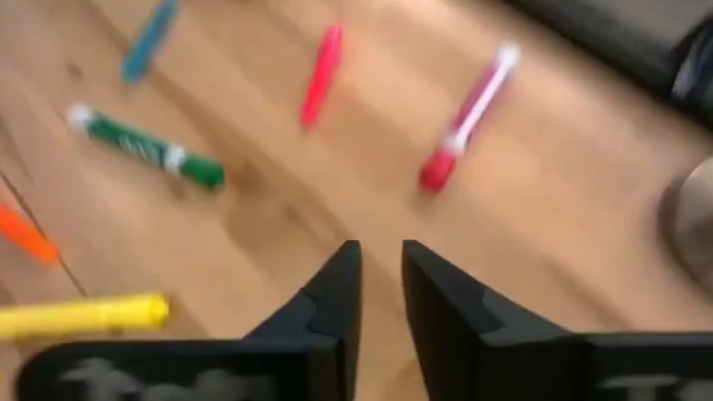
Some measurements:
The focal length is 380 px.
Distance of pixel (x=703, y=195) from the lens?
I'd say 22.0 centimetres.
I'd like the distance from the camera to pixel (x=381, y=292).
It's 22.2 centimetres away.
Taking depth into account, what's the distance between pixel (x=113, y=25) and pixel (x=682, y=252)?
Just about 42.9 centimetres.
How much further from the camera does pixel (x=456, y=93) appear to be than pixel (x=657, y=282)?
Around 4.9 centimetres deeper.
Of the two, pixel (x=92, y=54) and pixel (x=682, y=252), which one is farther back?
I'd go with pixel (x=92, y=54).
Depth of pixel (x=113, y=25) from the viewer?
Roughly 30.1 centimetres from the viewpoint.
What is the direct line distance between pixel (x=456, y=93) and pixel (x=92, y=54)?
Around 28.1 centimetres.
